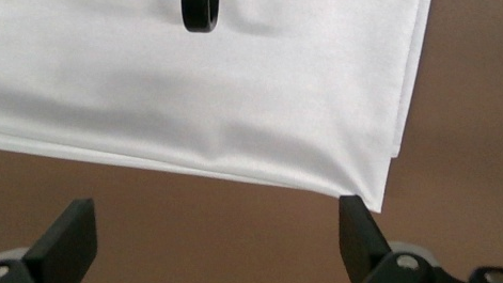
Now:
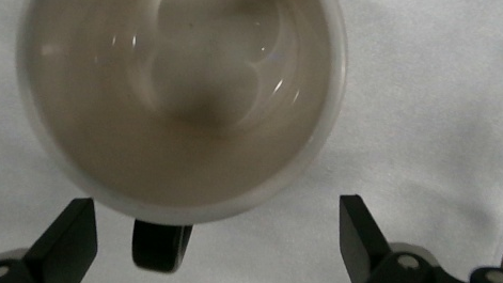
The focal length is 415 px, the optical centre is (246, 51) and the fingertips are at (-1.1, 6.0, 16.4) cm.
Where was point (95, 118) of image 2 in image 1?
out of view
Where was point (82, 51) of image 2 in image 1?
out of view
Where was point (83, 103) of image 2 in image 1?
out of view
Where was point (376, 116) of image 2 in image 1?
out of view
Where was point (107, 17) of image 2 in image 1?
out of view
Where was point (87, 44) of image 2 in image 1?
out of view
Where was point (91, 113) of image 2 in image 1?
out of view
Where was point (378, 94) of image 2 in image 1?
out of view
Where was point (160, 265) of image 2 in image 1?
[200, 24]
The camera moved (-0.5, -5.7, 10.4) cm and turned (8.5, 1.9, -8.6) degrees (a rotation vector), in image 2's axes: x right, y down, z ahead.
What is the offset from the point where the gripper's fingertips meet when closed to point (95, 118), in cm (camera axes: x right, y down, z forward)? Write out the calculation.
Match in image 1: out of view, so can't triangulate
Depth by eye ≈ 15.5 cm
Right of the camera = (x − centre x) × depth / focal length = (95 − 246) × 15.5 / 415 = -5.6 cm
Down from the camera = (y − centre y) × depth / focal length = (118 − 51) × 15.5 / 415 = 2.5 cm
From the fingertips = (right, down, depth) − fingertips = (-5.6, 2.5, 15.5) − (-1.1, 6.0, 16.4) = (-4.5, -3.5, -0.9) cm
Is that point where the fingertips would close? no
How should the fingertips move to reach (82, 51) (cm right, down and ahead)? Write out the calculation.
Match in image 1: out of view, so can't triangulate
Depth by eye ≈ 16.0 cm
Right of the camera = (x − centre x) × depth / focal length = (82 − 246) × 16.0 / 415 = -6.3 cm
Down from the camera = (y − centre y) × depth / focal length = (51 − 51) × 16.0 / 415 = 0.0 cm
From the fingertips = (right, down, depth) − fingertips = (-6.3, 0.0, 16.0) − (-1.1, 6.0, 16.4) = (-5.2, -6.0, -0.4) cm
Is that point where the fingertips would close? no
